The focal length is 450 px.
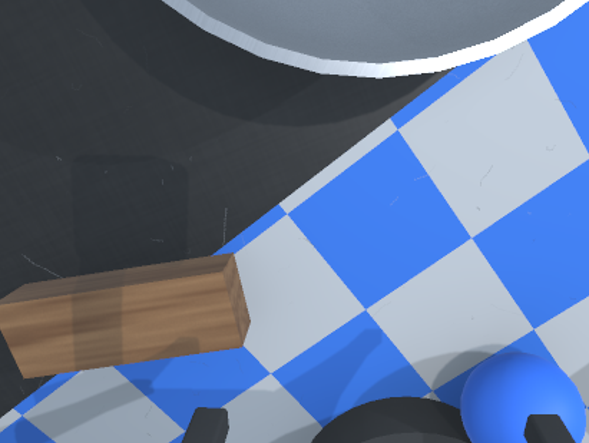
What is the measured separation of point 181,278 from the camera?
0.563ft

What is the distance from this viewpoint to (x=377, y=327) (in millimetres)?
195

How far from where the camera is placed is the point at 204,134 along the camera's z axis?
178mm

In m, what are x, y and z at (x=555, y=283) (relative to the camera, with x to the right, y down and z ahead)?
(0.112, 0.026, 0.183)

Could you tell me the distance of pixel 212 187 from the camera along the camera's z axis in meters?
0.184

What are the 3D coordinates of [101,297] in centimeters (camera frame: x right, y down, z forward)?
(-7.2, 2.9, 17.6)

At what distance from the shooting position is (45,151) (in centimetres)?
18.5

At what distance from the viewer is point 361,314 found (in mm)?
194

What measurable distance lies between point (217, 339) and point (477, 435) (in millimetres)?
109

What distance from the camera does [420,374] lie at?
200 millimetres

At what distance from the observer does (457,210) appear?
0.178 metres

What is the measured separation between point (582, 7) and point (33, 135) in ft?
0.666
